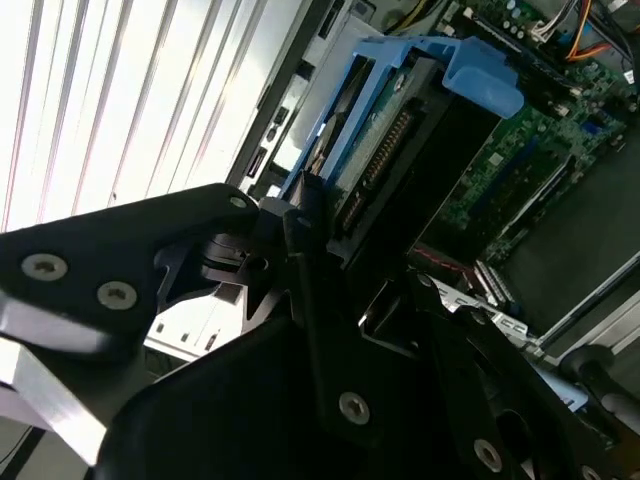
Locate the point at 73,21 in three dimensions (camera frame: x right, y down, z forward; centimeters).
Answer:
(-25.4, -22.5, 40.6)

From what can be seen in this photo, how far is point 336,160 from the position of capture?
15.6 centimetres

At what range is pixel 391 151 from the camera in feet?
0.385

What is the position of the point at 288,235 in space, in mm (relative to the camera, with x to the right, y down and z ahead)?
(-8, -1, 110)

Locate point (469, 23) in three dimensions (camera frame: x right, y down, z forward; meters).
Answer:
(0.144, -0.205, 0.374)

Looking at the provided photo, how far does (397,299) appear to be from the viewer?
12.1 cm

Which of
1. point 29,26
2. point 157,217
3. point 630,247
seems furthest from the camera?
point 29,26

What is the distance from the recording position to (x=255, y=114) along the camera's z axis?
0.282 meters

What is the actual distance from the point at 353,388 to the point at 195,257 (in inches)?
2.16

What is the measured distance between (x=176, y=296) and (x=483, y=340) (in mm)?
83

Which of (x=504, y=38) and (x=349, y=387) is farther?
(x=504, y=38)

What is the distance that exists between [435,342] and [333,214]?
0.058 metres

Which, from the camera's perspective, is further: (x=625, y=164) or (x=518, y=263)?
(x=518, y=263)

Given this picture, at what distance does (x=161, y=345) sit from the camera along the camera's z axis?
2.069 ft

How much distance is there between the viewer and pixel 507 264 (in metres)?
0.511

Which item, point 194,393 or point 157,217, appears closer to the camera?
point 194,393

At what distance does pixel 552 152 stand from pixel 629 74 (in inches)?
3.53

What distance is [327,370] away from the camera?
6.9 centimetres

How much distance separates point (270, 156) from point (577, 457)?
0.263 m

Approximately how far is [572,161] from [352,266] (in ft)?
1.184

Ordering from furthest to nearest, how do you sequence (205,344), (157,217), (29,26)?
(205,344), (29,26), (157,217)

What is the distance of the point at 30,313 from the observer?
6.1 cm

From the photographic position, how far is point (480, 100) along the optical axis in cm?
10.3
